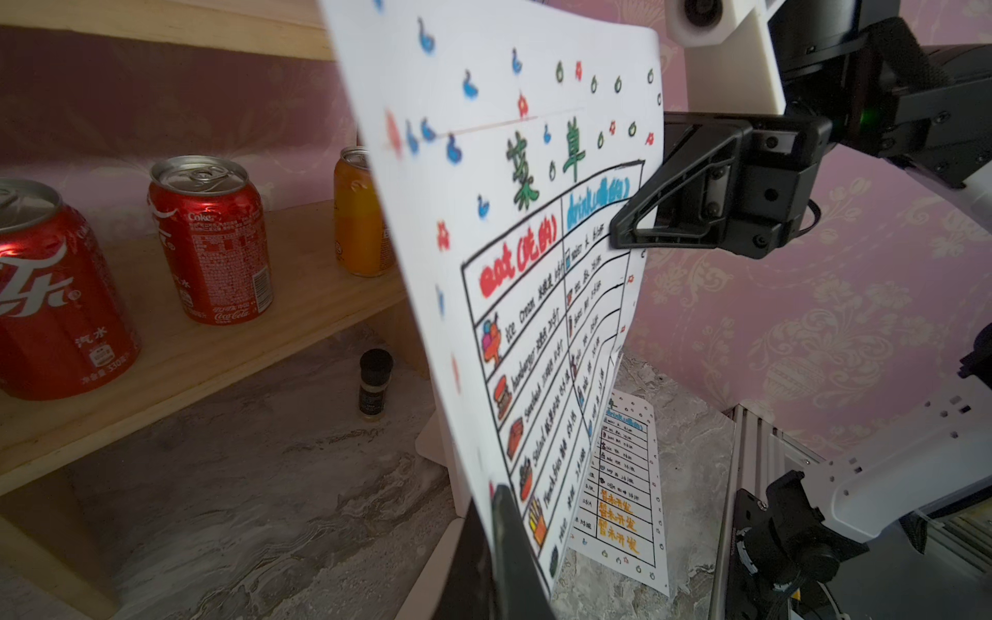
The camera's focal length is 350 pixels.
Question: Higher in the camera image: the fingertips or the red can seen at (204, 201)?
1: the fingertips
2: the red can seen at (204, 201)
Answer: 2

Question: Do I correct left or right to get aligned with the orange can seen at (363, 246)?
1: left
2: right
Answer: 1

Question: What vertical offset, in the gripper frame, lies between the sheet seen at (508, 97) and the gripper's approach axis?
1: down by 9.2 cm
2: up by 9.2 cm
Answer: 2

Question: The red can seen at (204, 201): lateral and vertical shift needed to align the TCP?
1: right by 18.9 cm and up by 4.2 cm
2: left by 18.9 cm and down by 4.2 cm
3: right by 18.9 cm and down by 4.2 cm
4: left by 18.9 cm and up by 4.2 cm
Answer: 4

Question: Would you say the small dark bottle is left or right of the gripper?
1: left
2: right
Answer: 1

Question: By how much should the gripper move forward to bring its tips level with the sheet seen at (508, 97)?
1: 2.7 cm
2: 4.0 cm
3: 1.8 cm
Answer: 2

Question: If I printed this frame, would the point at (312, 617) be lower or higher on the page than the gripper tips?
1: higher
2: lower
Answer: 2

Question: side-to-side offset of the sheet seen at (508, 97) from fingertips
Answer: Right by 0.4 cm.

